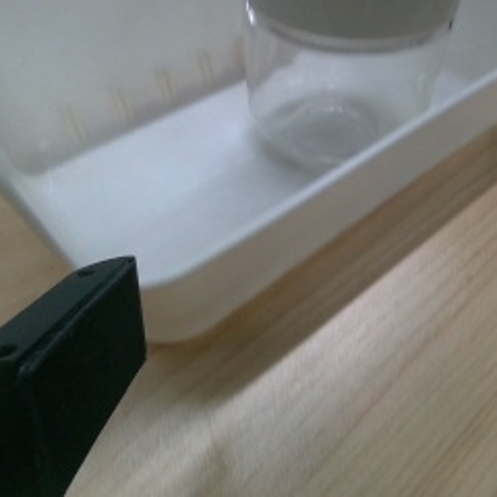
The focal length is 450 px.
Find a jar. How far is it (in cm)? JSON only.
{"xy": [336, 98], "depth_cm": 16.3}
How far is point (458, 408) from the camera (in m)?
0.149
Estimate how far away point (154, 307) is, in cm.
12.8
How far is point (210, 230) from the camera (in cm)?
19.1
